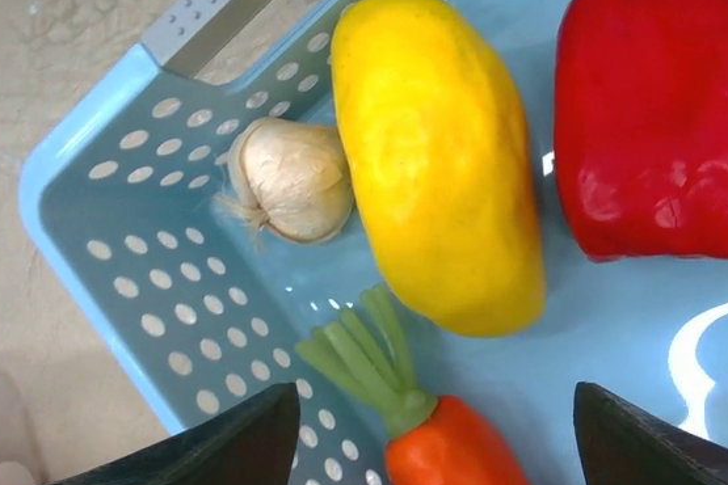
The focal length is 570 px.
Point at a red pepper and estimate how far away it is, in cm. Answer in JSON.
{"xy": [691, 168], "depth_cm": 14.9}
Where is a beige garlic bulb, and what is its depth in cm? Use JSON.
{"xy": [286, 159], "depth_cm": 19.3}
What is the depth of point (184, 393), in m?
0.172
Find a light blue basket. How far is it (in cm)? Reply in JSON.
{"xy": [673, 329], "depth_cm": 21.4}
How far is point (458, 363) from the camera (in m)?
0.230
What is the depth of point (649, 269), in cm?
21.3
